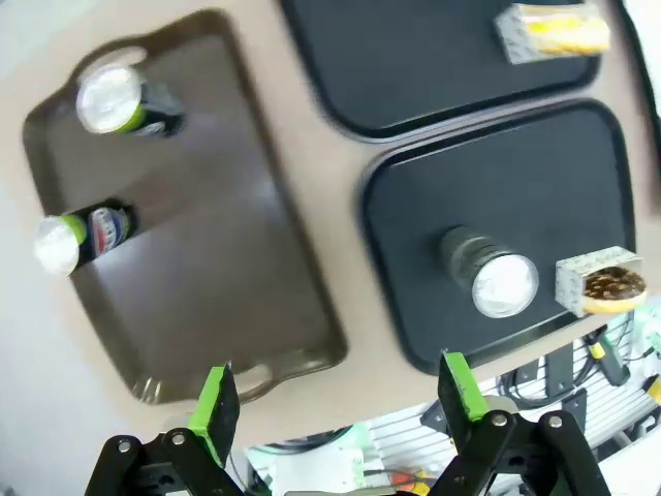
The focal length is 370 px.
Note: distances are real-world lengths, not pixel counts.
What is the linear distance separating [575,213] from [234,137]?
1.260ft

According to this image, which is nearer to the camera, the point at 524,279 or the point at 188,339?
the point at 524,279

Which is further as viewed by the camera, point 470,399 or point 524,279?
point 524,279

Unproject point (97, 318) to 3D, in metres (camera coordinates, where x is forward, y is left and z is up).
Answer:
(0.386, 0.279, -0.079)

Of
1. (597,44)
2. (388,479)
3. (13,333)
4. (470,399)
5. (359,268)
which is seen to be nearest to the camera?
(470,399)

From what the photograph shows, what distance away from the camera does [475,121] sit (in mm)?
341

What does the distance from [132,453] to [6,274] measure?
494mm

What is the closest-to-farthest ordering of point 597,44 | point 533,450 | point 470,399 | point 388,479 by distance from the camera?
point 533,450 → point 470,399 → point 597,44 → point 388,479

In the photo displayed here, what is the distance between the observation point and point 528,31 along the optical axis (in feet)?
0.864

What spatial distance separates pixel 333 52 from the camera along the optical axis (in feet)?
1.056

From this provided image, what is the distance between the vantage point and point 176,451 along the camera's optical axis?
96 mm

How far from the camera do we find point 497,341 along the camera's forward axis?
1.358 ft

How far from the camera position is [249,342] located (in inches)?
16.10

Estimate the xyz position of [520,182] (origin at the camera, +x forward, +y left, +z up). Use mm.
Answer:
(359, -202, 75)

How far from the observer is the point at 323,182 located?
0.359 meters

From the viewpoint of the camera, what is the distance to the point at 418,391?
0.431 meters

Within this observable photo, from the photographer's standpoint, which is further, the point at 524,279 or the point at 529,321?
the point at 529,321

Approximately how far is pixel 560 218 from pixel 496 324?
14.5cm

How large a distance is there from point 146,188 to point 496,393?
0.652 m

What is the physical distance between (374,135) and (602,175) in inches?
11.11

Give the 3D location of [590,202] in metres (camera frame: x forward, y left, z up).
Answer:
(0.365, -0.307, 0.060)

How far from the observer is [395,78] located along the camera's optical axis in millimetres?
329

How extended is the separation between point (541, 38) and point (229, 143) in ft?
1.016
